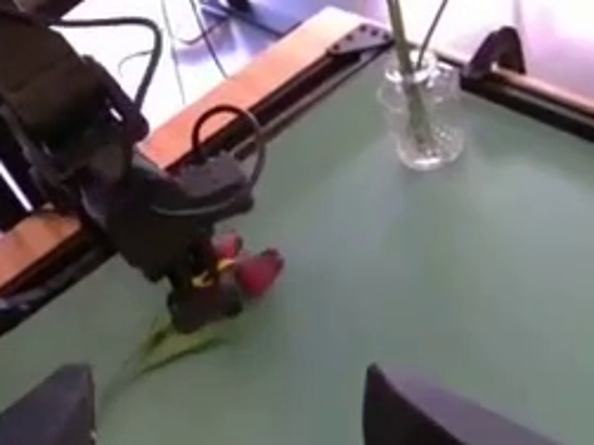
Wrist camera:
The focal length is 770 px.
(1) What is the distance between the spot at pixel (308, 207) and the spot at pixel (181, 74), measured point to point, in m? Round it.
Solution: 2.17
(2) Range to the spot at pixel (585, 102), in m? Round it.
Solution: 0.75
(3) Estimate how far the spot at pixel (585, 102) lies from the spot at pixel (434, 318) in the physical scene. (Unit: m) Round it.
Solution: 0.26
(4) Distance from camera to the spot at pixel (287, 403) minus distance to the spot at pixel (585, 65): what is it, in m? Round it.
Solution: -1.60
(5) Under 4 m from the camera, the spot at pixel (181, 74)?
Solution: yes
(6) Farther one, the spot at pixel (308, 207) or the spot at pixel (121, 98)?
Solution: spot at pixel (308, 207)
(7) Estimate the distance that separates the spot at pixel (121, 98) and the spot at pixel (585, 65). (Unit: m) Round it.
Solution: 1.91
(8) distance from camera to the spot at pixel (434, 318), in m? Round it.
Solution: 0.63
